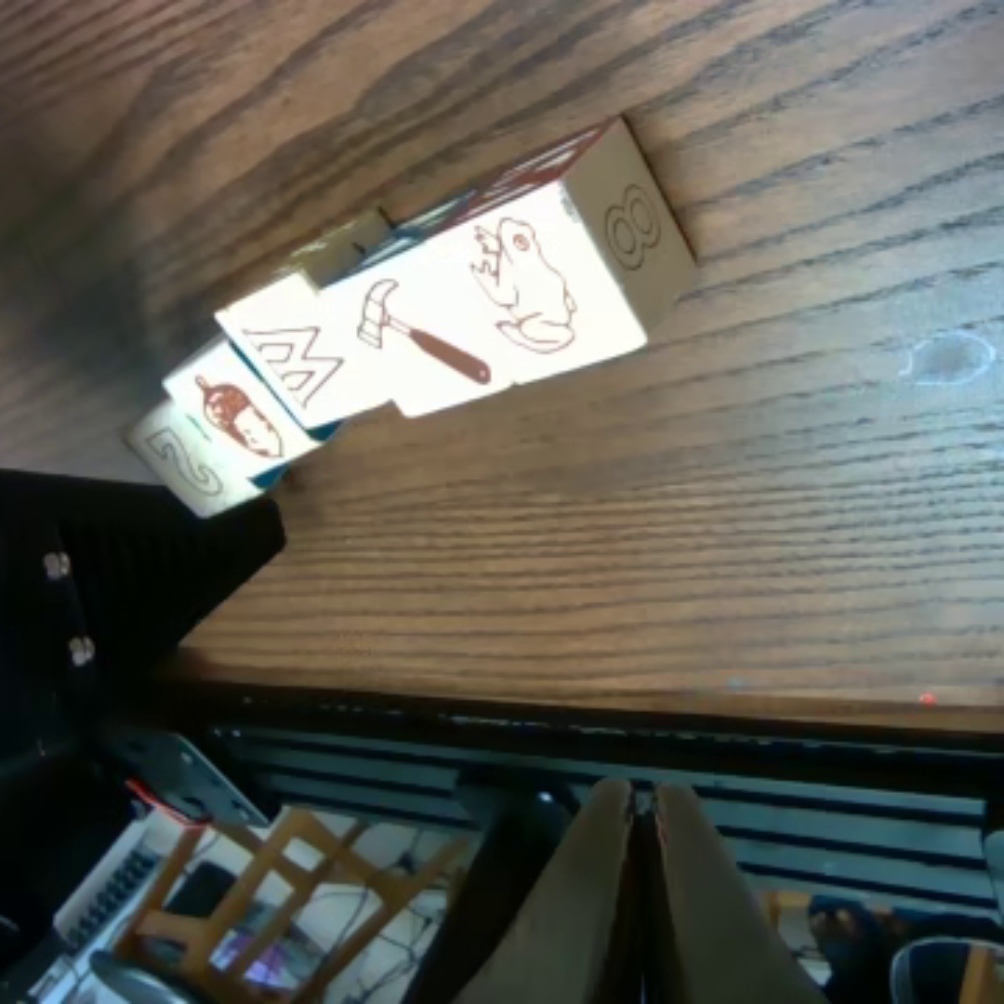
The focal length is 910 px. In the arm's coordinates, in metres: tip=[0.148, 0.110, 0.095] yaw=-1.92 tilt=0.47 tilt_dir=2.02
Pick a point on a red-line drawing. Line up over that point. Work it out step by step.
Red-line drawing: at (520, 280)
Going straight down, the gripper lands at: (833, 316)
Error right in the image: about -0.048 m
Error up in the image: about 0.014 m
Image right, in the arm's axes = (cos(yaw), sin(yaw)) = (cos(-1.92), sin(-1.92)) = (-0.342, -0.940)
Image up, in the arm's axes = (-sin(yaw), cos(yaw)) = (0.940, -0.342)
Move = error right * image right + error up * image up = -0.048 * (-0.342, -0.940) + 0.014 * (0.940, -0.342) = (0.030, 0.040) m
Goal = tip + move = (0.148, 0.110) + (0.030, 0.040) = (0.178, 0.150) m
Distance to move = sqrt(0.030^2 + 0.040^2) = 0.050 m
Lined up to begin with (within 0.02 m)? 0.050 >= 0.02, so no
